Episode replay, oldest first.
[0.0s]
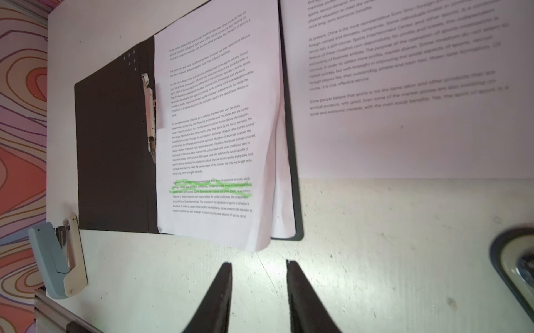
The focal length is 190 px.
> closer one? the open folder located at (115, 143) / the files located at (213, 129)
files
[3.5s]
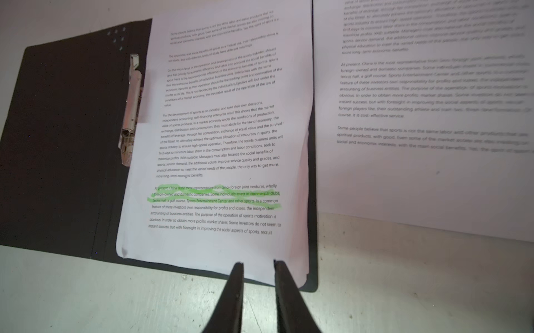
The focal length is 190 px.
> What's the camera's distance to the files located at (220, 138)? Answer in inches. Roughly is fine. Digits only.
8
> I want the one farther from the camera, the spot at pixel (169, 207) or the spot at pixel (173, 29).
spot at pixel (173, 29)
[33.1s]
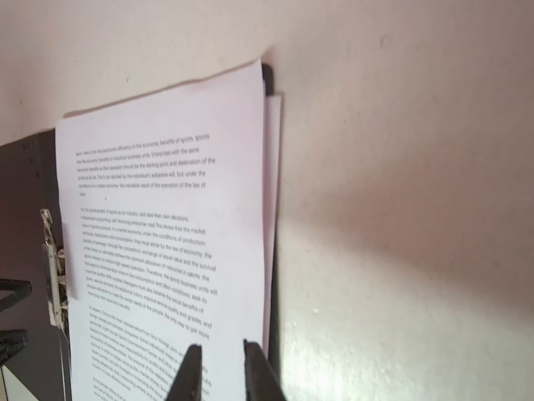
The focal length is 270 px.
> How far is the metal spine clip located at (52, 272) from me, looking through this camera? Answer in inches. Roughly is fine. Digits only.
9
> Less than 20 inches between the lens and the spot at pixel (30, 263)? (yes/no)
yes
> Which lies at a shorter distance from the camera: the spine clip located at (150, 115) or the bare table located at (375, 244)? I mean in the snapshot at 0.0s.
bare table
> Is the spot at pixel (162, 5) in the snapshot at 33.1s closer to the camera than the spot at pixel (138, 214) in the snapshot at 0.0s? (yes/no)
yes
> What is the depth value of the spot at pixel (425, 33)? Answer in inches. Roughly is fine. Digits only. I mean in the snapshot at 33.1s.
4
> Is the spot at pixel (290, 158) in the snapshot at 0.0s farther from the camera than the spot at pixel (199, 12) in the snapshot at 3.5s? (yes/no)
no
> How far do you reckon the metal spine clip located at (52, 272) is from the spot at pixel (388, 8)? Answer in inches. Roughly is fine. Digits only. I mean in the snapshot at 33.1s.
13
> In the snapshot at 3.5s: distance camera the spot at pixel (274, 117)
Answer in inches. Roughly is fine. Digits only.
8
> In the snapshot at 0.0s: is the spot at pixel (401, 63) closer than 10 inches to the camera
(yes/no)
yes
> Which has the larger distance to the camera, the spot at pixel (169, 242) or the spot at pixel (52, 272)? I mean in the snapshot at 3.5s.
spot at pixel (52, 272)
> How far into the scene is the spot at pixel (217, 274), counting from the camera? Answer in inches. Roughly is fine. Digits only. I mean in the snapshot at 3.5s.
7
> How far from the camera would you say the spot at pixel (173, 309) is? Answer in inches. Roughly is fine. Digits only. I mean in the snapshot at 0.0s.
11
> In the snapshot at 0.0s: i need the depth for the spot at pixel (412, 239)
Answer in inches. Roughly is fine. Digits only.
6
